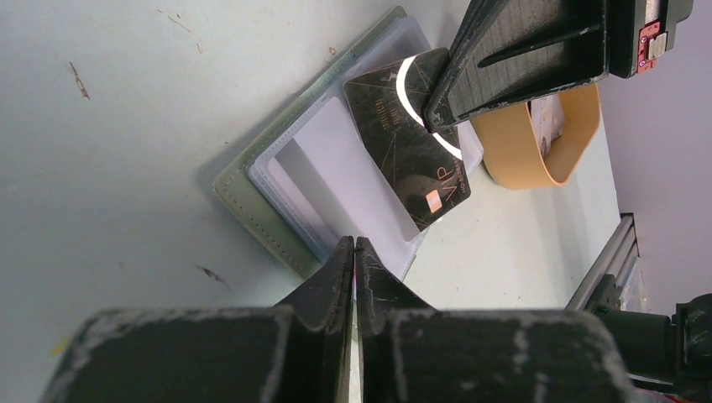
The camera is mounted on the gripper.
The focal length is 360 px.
How far left/right must the TCP travel to sit in line with the black credit card at (411, 151) in centimetres? Use a full sentence. Answer: To line the gripper up with the black credit card at (411, 151), it needs to move 2.9 cm right.
If we only count the gripper's forward direction, how far is the black credit card at (411, 151) from the fingertips in centimetres? Use a full sentence. Answer: Projected onto the approach axis, the distance from the fingertips to the black credit card at (411, 151) comes to 5.4 cm.
